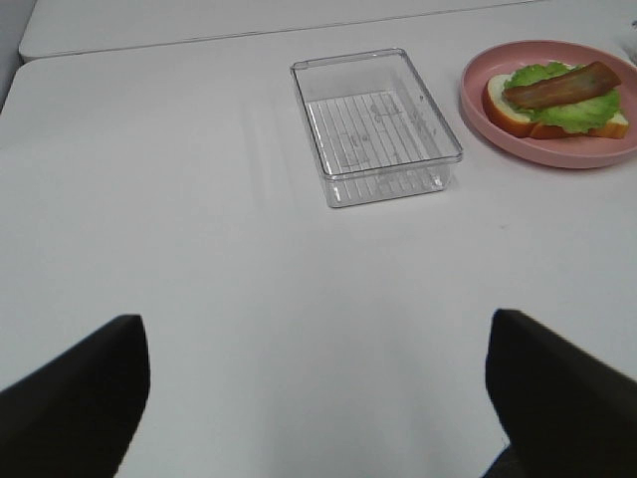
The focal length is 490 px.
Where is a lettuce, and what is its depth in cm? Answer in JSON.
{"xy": [584, 115], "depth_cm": 51.8}
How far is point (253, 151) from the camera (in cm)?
53.1
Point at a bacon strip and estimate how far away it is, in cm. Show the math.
Location: (593, 80)
Edges: (514, 104), (614, 73)
Apparent size = √((614 − 514)² + (104 − 73)²) = 105 px
True size ≈ 11.8 cm
Distance = focal length × true size ÷ apparent size = 490 × 11.8 ÷ 105 = 55.1 cm
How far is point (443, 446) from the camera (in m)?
0.333
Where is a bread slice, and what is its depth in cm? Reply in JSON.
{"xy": [516, 123], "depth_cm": 52.1}
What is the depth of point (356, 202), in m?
0.476
